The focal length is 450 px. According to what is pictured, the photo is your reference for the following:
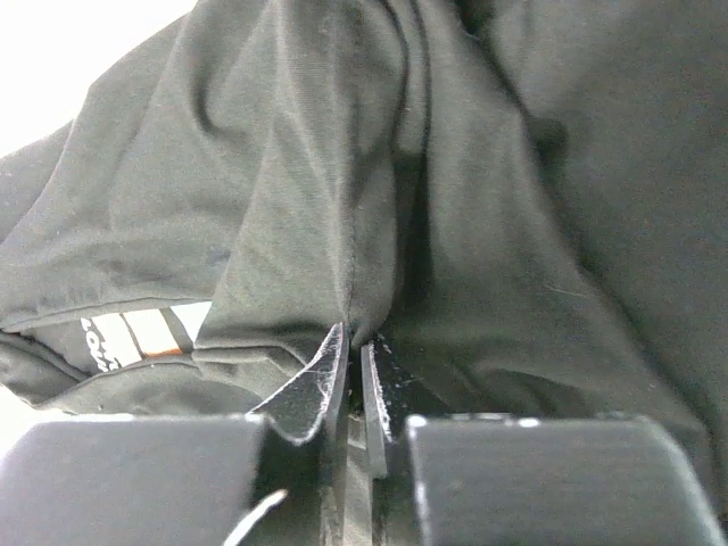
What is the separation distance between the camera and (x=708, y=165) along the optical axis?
0.321ft

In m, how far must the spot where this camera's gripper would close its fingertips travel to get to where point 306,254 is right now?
0.032

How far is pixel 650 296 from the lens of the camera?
0.110 meters

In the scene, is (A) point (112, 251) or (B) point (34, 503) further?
(A) point (112, 251)

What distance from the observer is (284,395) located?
89mm

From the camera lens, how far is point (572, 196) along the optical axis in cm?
11.2

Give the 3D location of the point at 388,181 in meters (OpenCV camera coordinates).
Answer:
(0.007, -0.026, 0.126)

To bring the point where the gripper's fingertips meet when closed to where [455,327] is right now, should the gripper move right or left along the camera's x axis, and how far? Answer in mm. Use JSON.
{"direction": "right", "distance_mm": 30}

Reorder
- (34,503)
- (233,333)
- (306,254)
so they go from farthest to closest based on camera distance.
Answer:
(233,333)
(306,254)
(34,503)

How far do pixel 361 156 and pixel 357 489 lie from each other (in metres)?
0.123

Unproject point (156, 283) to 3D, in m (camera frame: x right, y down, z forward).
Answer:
(-0.104, 0.005, 0.223)

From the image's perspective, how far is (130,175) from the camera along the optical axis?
194mm

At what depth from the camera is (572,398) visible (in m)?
0.126

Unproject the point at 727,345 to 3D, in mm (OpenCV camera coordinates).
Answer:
(86, 17, 104)

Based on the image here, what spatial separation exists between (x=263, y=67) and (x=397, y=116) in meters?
0.049

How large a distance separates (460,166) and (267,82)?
0.223 feet

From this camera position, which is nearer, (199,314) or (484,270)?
(484,270)

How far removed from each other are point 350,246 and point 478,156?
4.2 centimetres

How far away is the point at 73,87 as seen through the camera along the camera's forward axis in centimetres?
22.9

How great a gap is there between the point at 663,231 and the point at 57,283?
1.057ft

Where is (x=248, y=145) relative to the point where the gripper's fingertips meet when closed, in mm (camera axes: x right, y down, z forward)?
(-38, -66, 6)

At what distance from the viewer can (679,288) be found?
106 millimetres

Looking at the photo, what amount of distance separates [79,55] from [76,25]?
0.013 metres

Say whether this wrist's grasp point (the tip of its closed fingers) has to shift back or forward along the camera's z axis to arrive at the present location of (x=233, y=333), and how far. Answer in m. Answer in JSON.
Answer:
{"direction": "forward", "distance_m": 0.038}

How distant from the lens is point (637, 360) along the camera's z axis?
0.112 metres

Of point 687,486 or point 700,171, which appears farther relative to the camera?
point 700,171

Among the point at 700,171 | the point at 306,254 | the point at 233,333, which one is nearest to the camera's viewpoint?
the point at 700,171
